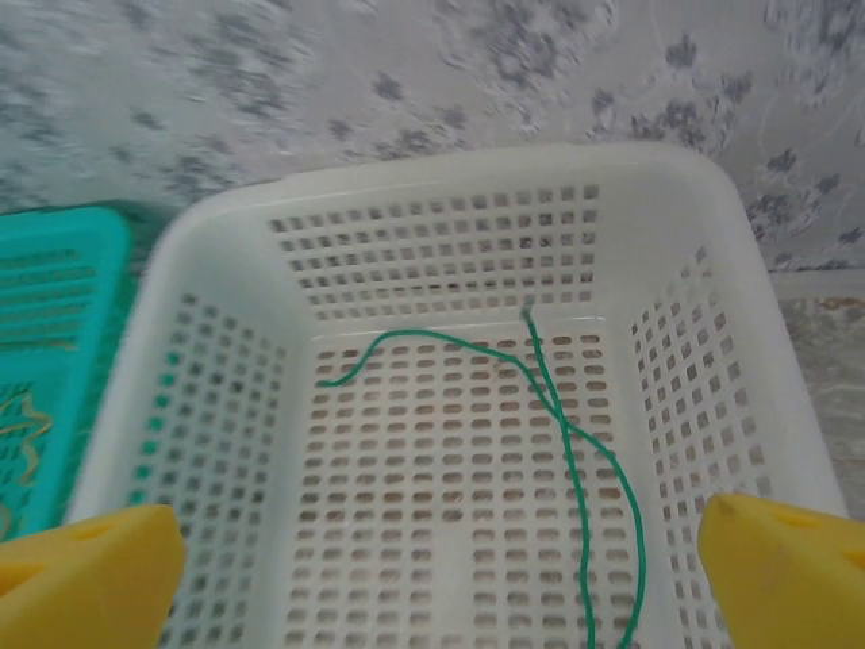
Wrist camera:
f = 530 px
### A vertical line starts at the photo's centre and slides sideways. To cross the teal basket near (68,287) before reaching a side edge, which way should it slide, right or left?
left

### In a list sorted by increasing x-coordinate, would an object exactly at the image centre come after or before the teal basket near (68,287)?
after

